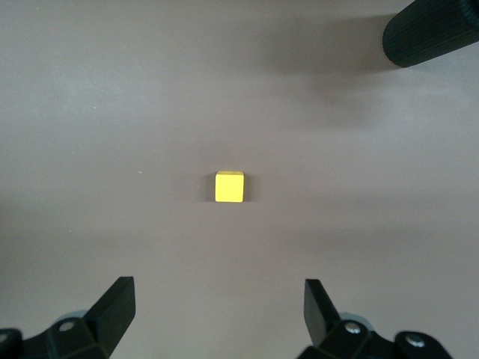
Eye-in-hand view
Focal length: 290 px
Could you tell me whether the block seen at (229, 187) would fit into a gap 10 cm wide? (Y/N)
Y
